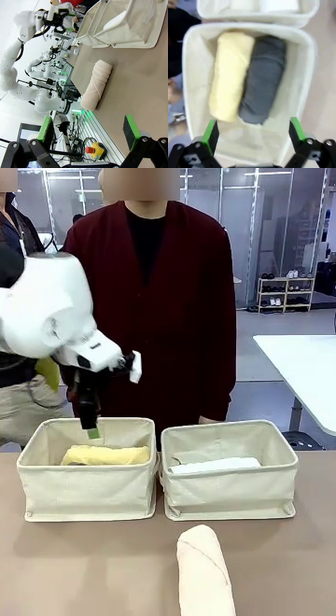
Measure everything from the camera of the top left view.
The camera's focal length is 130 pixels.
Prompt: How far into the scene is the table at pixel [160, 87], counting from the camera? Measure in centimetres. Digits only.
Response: 28.2

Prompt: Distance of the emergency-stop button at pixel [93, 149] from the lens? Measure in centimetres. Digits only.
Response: 60.4

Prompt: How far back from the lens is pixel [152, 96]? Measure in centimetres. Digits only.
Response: 29.9

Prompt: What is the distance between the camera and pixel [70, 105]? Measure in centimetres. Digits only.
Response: 101.7

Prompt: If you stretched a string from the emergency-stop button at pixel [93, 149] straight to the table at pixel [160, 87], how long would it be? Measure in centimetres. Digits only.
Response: 48.7

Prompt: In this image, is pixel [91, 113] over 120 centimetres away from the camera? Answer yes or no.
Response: no

